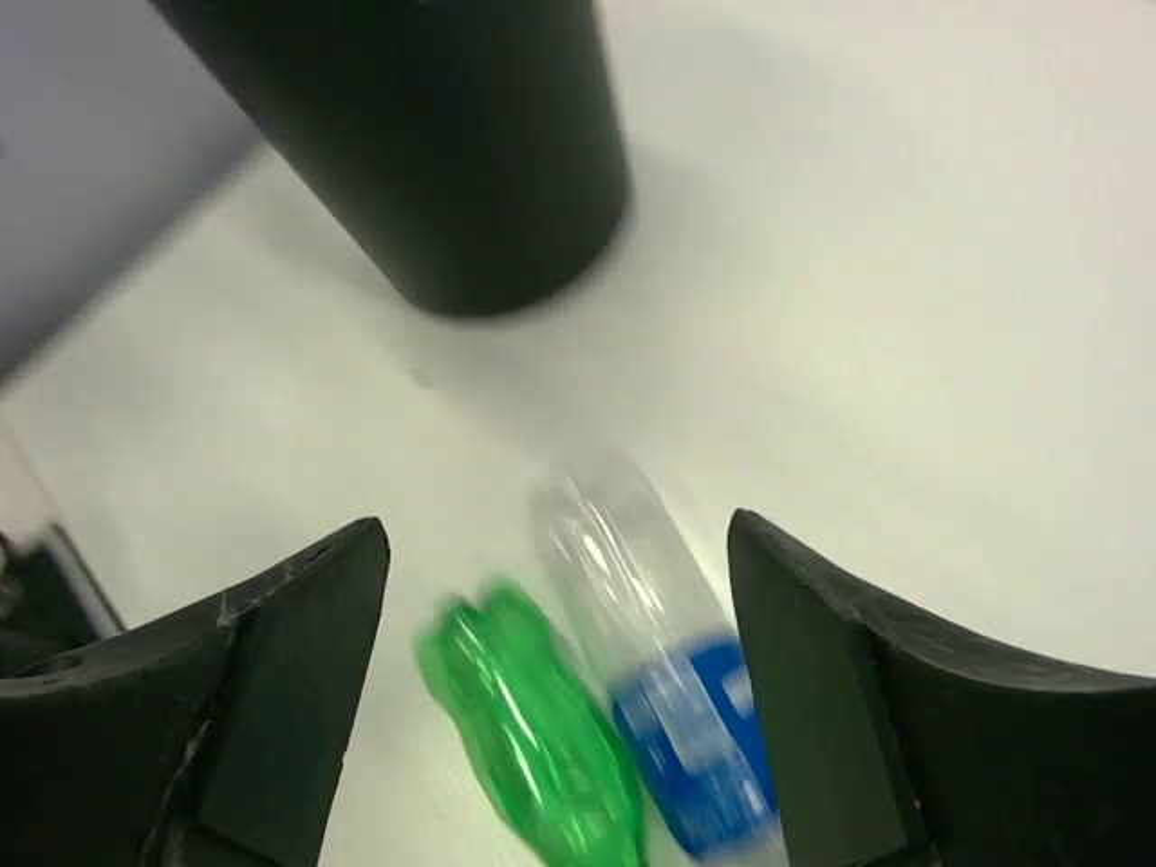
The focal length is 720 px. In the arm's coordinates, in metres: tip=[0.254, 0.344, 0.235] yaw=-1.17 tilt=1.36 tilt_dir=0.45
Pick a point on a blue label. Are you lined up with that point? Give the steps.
Blue label: at (683, 712)
Where the gripper would land if it went straight down: (660, 658)
Error right in the image ≈ 0.007 m
Error up in the image ≈ -0.020 m
Image right, in the arm's axes = (cos(yaw), sin(yaw)) = (cos(-1.17), sin(-1.17)) = (0.390, -0.921)
Image up, in the arm's axes = (-sin(yaw), cos(yaw)) = (0.921, 0.390)
Move = error right · image right + error up · image up = 0.007 · (0.390, -0.921) + (-0.020) · (0.921, 0.390) = (-0.016, -0.014) m
Goal = tip + move = (0.254, 0.344) + (-0.016, -0.014) = (0.238, 0.330) m
Distance to move = √((-0.016)² + (-0.014)²) = 0.021 m
Lined up (within 0.02 m)? 0.021 ≥ 0.02, so no
